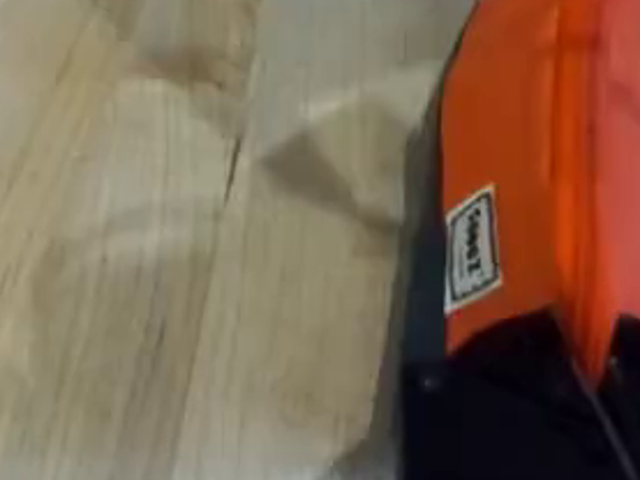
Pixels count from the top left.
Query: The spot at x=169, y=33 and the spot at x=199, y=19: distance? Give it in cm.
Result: 1.5 cm
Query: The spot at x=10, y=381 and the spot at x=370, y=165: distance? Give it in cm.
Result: 14.4 cm
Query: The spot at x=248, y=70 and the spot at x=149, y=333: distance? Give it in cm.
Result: 11.8 cm
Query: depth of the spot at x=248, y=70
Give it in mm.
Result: 328 mm
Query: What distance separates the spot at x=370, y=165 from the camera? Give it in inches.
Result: 12.3 in
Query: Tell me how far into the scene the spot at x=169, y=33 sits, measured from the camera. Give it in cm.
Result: 33.1 cm
